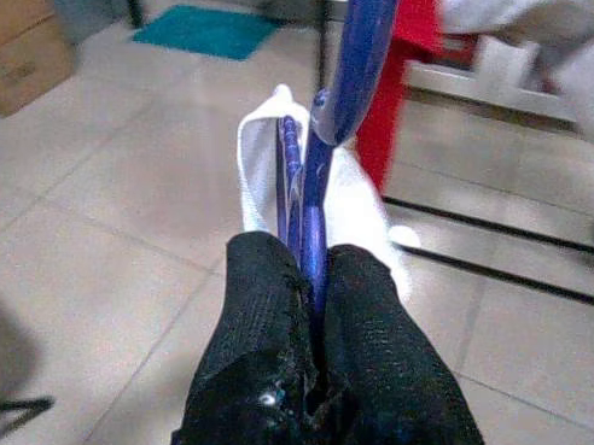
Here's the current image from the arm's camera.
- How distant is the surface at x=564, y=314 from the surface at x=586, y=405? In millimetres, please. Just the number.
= 179
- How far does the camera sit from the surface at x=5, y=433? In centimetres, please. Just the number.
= 86.3
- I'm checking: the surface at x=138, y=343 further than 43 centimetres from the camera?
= Yes.
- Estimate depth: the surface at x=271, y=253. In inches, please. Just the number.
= 3.4
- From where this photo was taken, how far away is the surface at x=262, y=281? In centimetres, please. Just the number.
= 7.6
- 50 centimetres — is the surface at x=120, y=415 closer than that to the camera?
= No.
